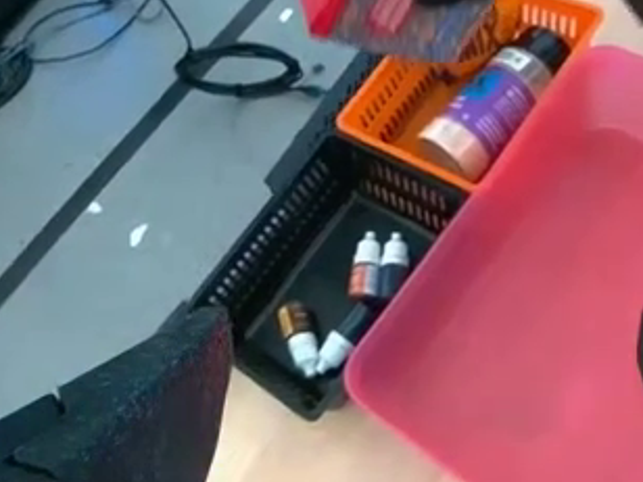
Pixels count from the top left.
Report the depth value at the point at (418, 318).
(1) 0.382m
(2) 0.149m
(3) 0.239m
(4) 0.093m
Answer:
1
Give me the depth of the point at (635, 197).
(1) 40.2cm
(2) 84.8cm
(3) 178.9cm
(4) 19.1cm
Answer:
1
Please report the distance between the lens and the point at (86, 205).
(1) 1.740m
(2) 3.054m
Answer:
1
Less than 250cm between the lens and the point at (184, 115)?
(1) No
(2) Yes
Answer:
2
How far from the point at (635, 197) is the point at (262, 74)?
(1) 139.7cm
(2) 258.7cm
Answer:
1
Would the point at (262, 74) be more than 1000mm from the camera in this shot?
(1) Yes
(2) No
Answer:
1
